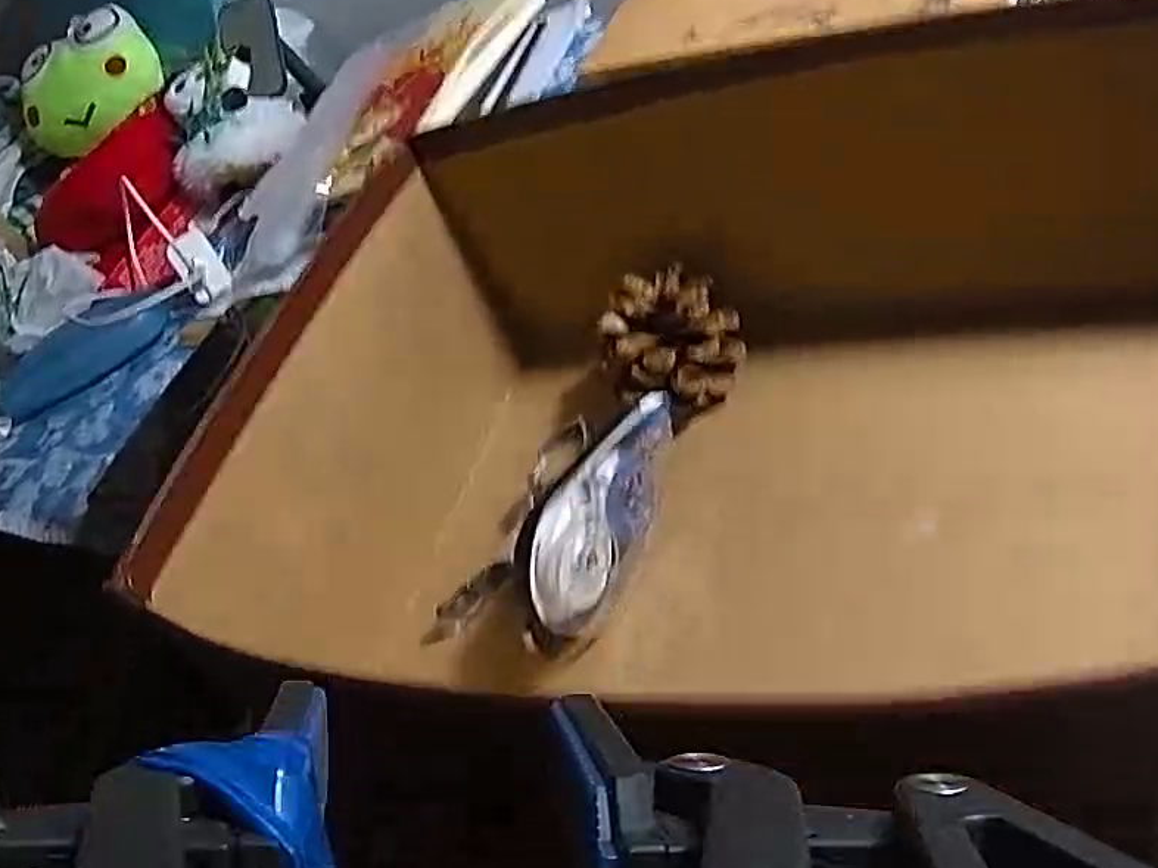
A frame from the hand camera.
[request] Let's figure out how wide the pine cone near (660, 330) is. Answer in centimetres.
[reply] 4.6 centimetres.
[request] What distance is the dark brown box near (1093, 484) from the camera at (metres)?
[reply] 0.267 metres.
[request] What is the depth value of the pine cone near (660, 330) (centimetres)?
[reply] 36.0 centimetres.
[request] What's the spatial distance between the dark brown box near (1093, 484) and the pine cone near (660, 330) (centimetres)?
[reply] 15.1 centimetres.
